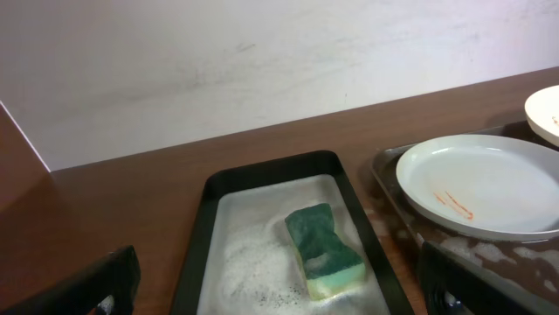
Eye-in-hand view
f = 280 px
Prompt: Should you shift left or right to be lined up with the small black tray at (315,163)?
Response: Right.

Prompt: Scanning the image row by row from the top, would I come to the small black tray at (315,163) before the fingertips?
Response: Yes.

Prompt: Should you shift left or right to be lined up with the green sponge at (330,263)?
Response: Right.

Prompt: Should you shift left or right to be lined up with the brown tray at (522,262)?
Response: Right.

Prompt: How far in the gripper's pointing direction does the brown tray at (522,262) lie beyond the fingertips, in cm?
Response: 11.3 cm.

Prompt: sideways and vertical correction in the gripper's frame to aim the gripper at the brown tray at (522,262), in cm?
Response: Right: 21.5 cm, down: 12.0 cm.

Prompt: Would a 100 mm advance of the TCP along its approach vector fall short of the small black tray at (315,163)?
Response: Yes.

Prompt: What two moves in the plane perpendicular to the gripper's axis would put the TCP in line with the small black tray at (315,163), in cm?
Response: Right: 5.0 cm, down: 11.5 cm.

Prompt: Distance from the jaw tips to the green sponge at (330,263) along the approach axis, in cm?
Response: 11.2 cm.

